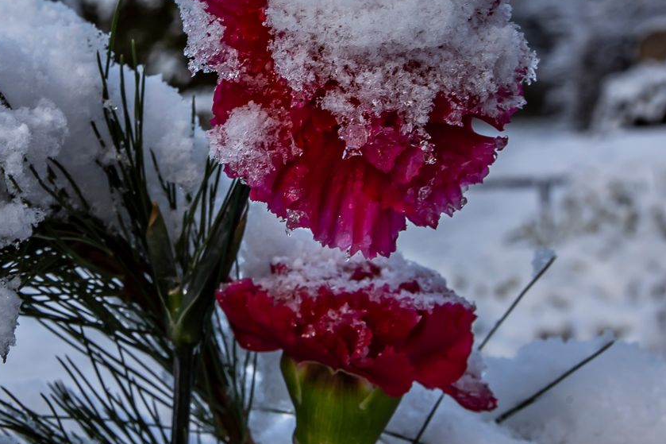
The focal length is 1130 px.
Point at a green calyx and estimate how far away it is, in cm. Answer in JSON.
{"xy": [334, 418], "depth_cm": 23.0}
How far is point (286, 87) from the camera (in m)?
0.198
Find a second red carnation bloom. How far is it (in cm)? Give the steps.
Pixel: (363, 327)
Edge pixels: (217, 296), (470, 351)
Size in pixels = √((470 − 217)² + (351 − 296)²) = 259 px
Actual size ≈ 5.2 cm
Distance from the camera = focal length × actual size / size in pixels = 1130 × 5.2 / 259 = 22.7 cm
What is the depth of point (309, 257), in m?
0.249
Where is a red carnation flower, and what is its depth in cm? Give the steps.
Pixel: (333, 152)
Edge pixels: (217, 85), (464, 199)
Size in pixels = √((464 − 217)² + (199 − 85)²) = 272 px
Actual size ≈ 4.8 cm
Distance from the camera = focal length × actual size / size in pixels = 1130 × 4.8 / 272 = 19.9 cm
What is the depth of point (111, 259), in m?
0.243
